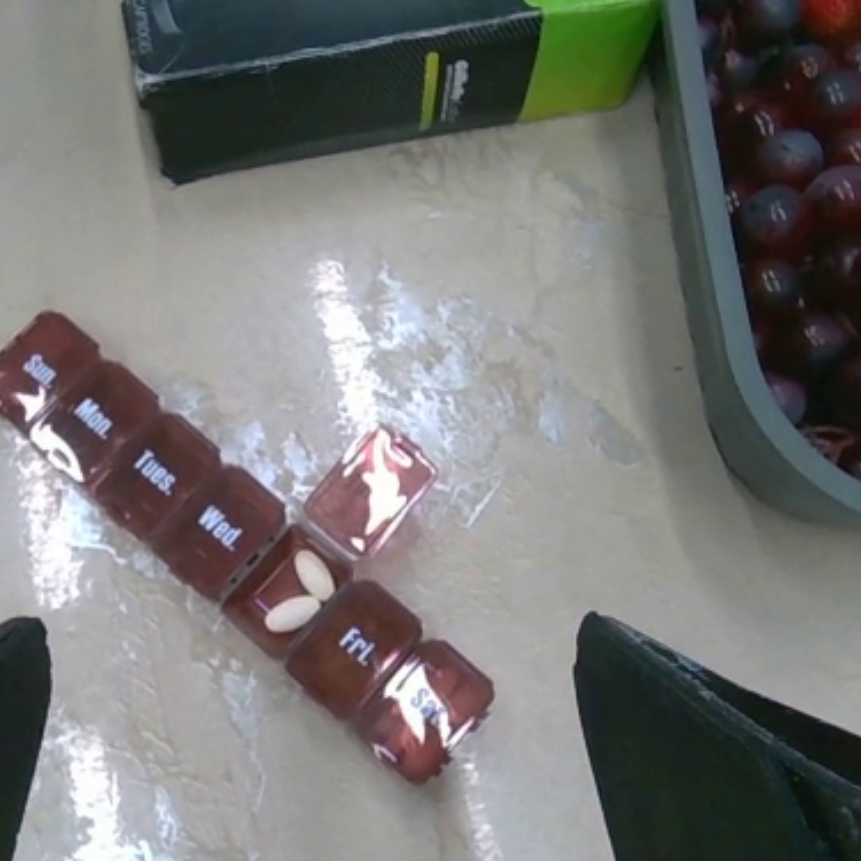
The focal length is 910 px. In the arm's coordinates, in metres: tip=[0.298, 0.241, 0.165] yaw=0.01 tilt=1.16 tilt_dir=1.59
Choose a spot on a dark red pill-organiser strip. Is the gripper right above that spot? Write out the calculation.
Dark red pill-organiser strip: at (350, 641)
Spot straight below the gripper: (323, 706)
Gap right in the image ≈ 0.008 m
Gap up in the image ≈ 0.019 m
Image right, in the arm's axes = (cos(yaw), sin(yaw)) = (cos(0.01), sin(0.01)) = (1.000, 0.010)
Image up, in the arm's axes = (-sin(yaw), cos(yaw)) = (-0.010, 1.000)
Move = gap right × image right + gap up × image up = 0.008 × (1.000, 0.010) + 0.019 × (-0.010, 1.000) = (0.008, 0.019) m
New position = tip + move = (0.298, 0.241) + (0.008, 0.019) = (0.306, 0.260) m
Distance to move = √(0.008² + 0.019²) = 0.021 m
Lined up (within 0.02 m)? 0.021 ≥ 0.02, so no
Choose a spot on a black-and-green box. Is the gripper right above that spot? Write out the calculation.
Black-and-green box: at (267, 60)
Spot straight below the gripper: (323, 706)
Gap right in the image ≈ -0.017 m
Gap up in the image ≈ 0.207 m
Image right, in the arm's axes = (cos(yaw), sin(yaw)) = (cos(0.01), sin(0.01)) = (1.000, 0.010)
Image up, in the arm's axes = (-sin(yaw), cos(yaw)) = (-0.010, 1.000)
Move = gap right × image right + gap up × image up = -0.017 × (1.000, 0.010) + 0.207 × (-0.010, 1.000) = (-0.019, 0.207) m
New position = tip + move = (0.298, 0.241) + (-0.019, 0.207) = (0.279, 0.448) m
Distance to move = √((-0.019)² + 0.207²) = 0.208 m
Lined up (within 0.02 m)? 0.208 ≥ 0.02, so no
